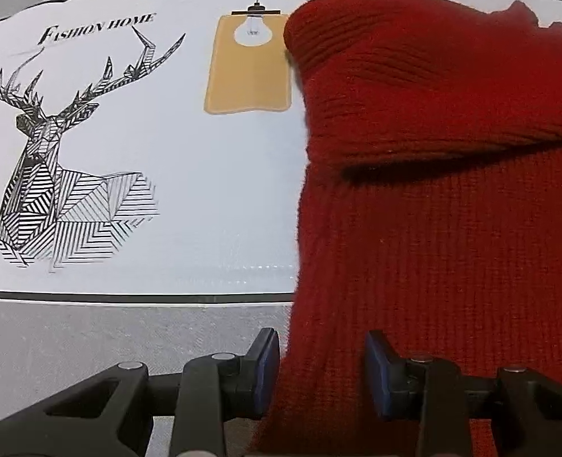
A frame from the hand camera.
Q: At what distance from the camera does the point at <32, 267> appear? Roughly is fine.
A: Along the camera's viewing axis, the point at <32, 267> is 24 cm out.
Q: what's the real distance the point at <223, 95> to the point at <32, 267>
Roughly is fine.
A: The vector from the point at <223, 95> to the point at <32, 267> has a length of 17 cm.
Q: How far are the point at <36, 382> and the point at <111, 424> from each other? Roughly is fine.
A: The distance from the point at <36, 382> to the point at <111, 424> is 18 cm.
Q: Identify the one closer to the camera: the point at <111, 424> or the point at <56, 196>.
A: Of the two, the point at <111, 424> and the point at <56, 196>, the one nearest the camera is the point at <111, 424>.
Q: Judging from the image, how far is the point at <56, 196> from the point at <120, 169>? Roughly is fine.
A: Measured point to point, the point at <56, 196> and the point at <120, 169> are 5 cm apart.
Q: What's the camera depth reading for the point at <36, 382>? Roughly is fine.
A: Measured from the camera, the point at <36, 382> is 21 cm away.
